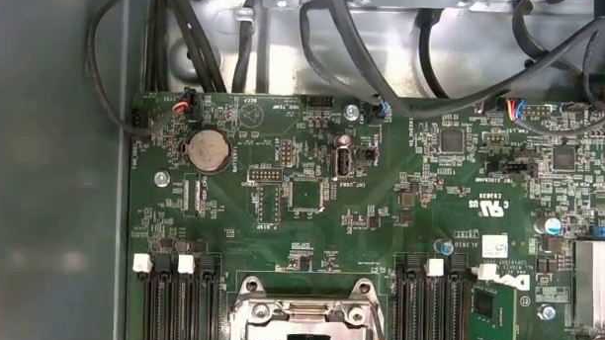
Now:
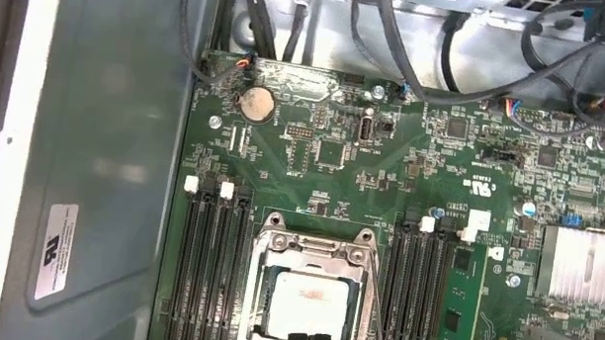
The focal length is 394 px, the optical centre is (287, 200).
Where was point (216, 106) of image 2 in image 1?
[161, 159]
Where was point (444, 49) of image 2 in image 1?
[422, 48]
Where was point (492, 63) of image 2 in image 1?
[480, 55]
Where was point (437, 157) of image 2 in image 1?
[433, 179]
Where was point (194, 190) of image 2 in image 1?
[146, 270]
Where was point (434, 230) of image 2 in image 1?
[444, 273]
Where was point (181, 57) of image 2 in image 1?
[103, 112]
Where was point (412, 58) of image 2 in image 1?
[386, 65]
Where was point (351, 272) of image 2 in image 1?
[352, 335]
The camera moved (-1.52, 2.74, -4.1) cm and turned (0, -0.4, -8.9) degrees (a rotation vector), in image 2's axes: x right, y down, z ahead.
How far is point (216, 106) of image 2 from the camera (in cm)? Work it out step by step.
In image 1: (161, 159)
Lens distortion: small
Without the rotation = (161, 159) rotated by (0, 0.4, 8.9) degrees = (172, 140)
Disparity in x = 172 - 216 = -44 px
Pixels from centre = 172 - 287 = -115 px
Depth = (focal length × move right - pixels from centre × move ahead) / disparity = (394 × (-1.52) - (-115) × (-4.1)) / (-44) = (-598.88 - 471.5) / (-44) = -1070.38 / (-44) = 24.3 cm
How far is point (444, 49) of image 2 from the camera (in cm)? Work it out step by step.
In image 1: (422, 48)
Lens distortion: small
Without the rotation = (422, 48) rotated by (0, 0.4, 8.9) degrees = (447, 71)
Disparity in y = 71 - 49 = 22 px
Pixels from centre = 71 - 200 = -129 px
Depth = (focal length × move down - pixels from centre × move ahead) / disparity = (394 × 2.74 - (-129) × (-4.1)) / 22 = (1079.56 - 528.9) / 22 = 550.66 / 22 = 25.0 cm
